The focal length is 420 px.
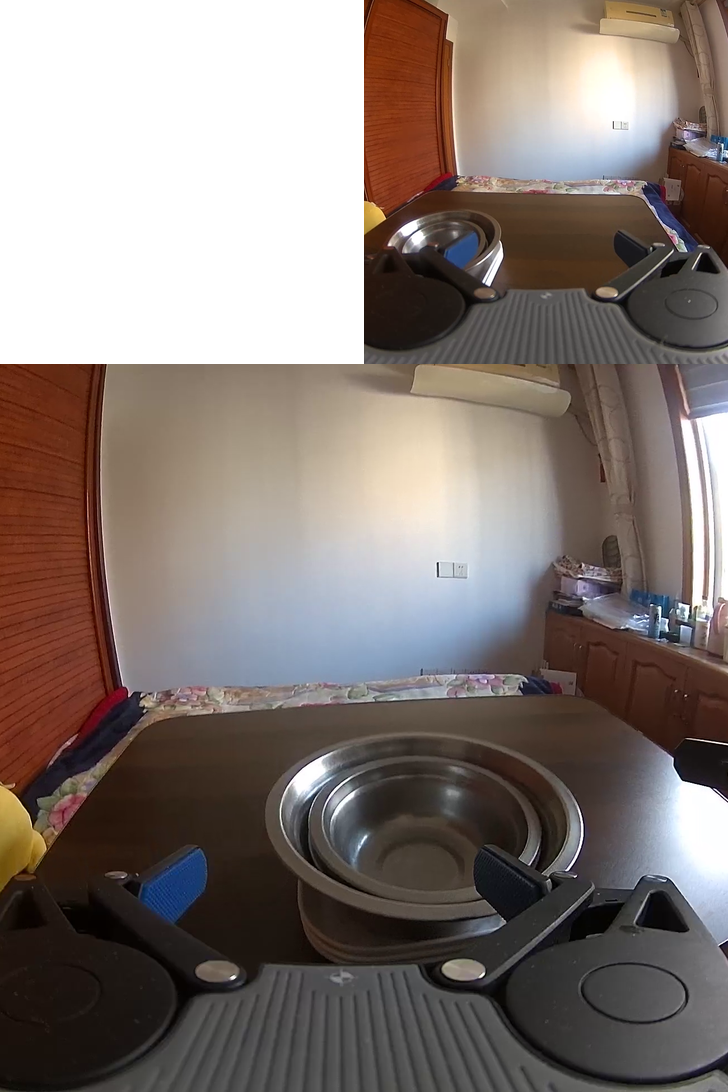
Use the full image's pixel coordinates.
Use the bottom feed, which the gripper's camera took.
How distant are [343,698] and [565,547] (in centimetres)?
168.6

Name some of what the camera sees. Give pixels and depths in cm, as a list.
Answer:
- dark wooden table (228, 768): 42.0 cm

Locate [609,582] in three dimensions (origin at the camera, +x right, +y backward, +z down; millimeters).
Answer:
(1296, -1838, -779)

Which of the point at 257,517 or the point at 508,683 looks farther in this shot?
the point at 257,517

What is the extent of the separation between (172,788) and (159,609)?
2009 mm

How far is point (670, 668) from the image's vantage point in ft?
4.155

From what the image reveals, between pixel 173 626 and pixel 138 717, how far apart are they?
1.062 m

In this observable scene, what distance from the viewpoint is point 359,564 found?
6.733 feet

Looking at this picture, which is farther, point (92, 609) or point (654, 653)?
point (654, 653)

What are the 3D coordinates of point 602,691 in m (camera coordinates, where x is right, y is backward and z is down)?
(1.120, -1.736, -0.189)

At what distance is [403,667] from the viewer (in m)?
2.270

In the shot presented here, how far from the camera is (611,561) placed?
198.6cm

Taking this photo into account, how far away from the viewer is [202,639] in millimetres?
2111

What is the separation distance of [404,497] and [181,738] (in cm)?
193.9

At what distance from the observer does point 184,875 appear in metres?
0.120

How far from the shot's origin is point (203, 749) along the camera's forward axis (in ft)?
1.522

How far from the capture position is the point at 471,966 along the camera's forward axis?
0.197ft

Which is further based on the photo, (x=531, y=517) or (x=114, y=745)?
(x=531, y=517)
